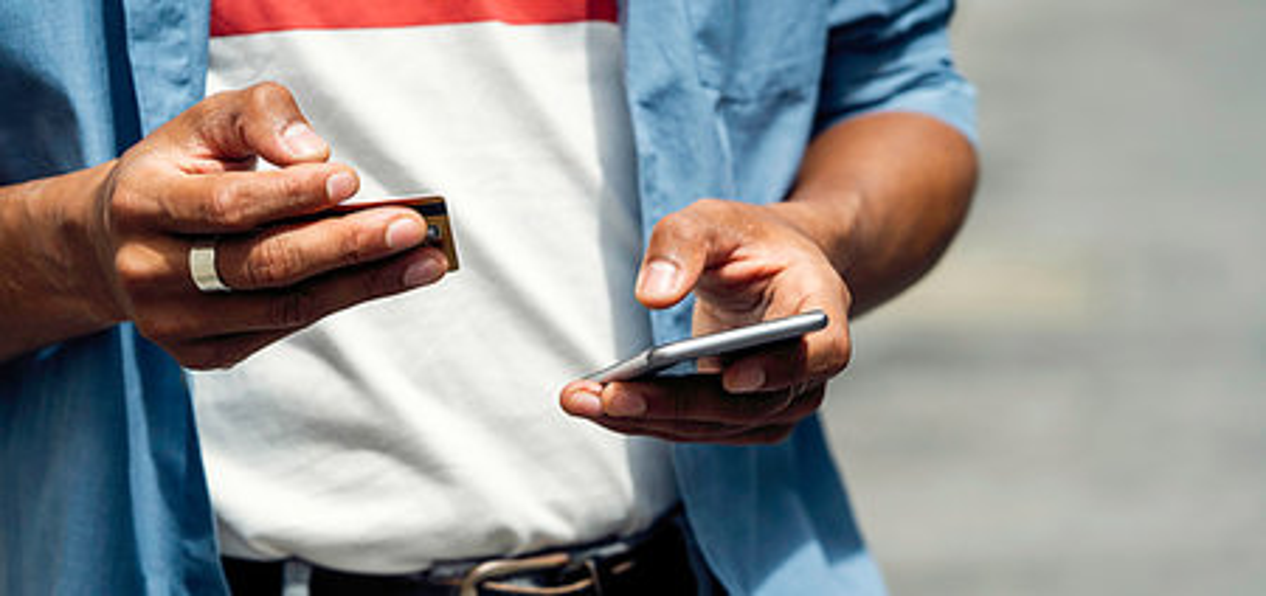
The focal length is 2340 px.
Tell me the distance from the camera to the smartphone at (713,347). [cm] 118.5cm
